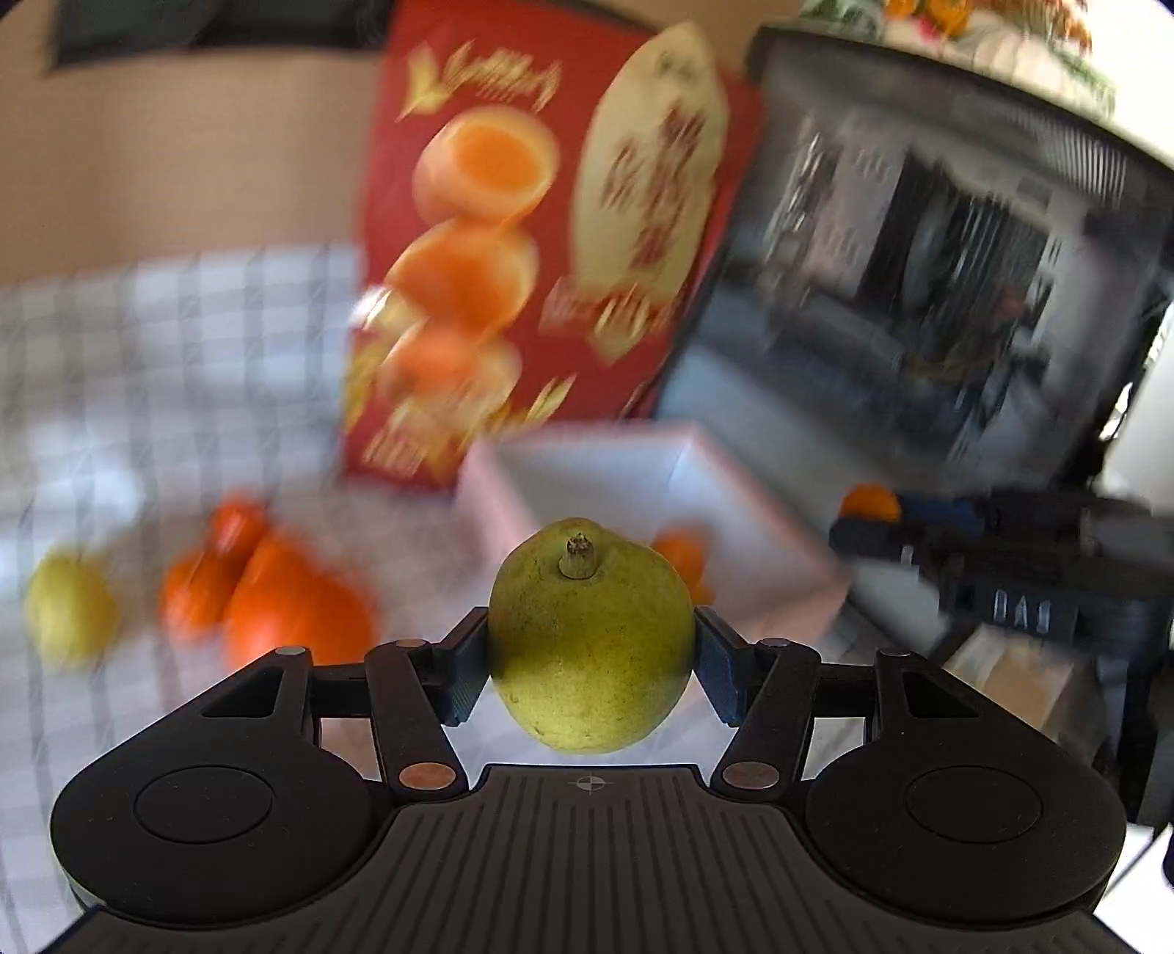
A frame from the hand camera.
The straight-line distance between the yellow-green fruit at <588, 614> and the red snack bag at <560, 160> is 27.4 cm.
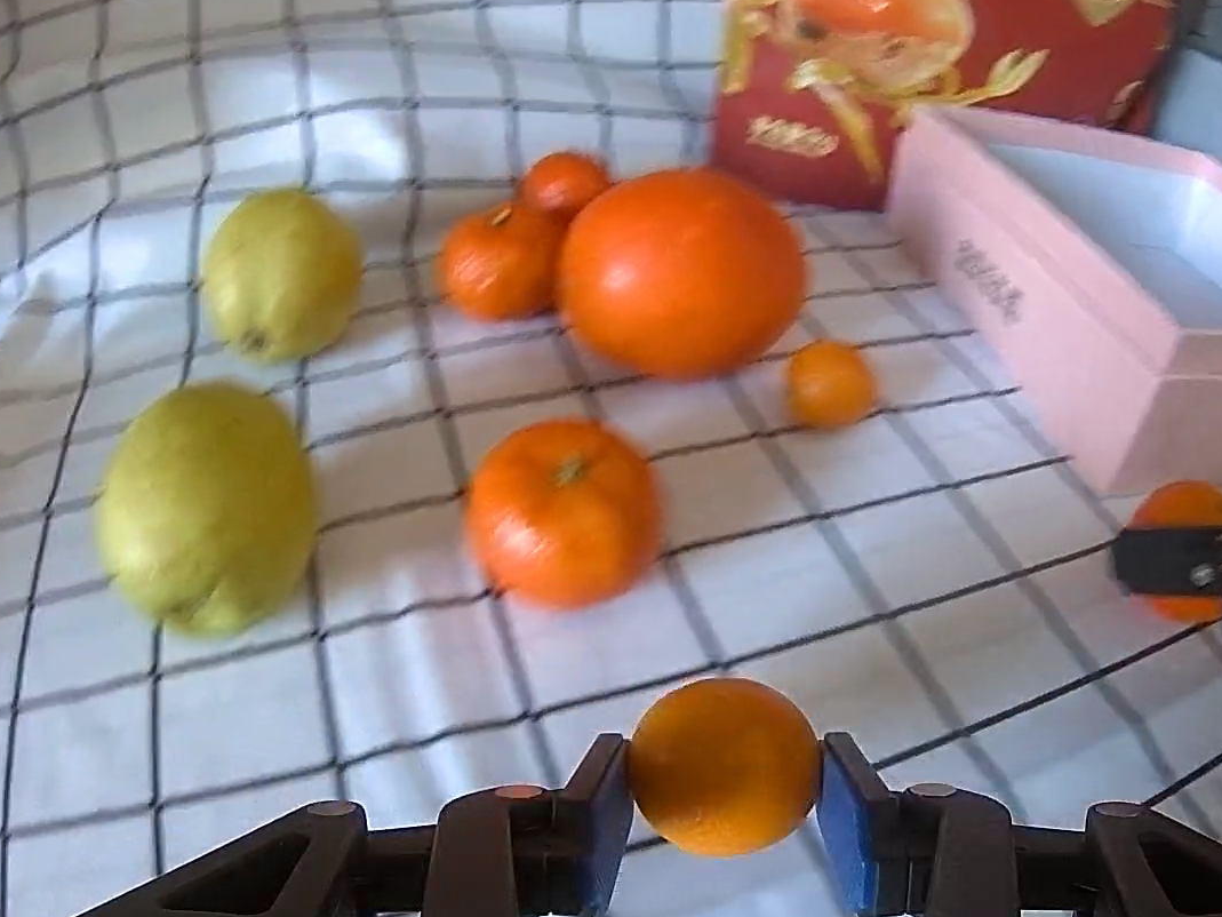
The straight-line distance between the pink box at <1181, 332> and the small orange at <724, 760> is 18.6 cm.
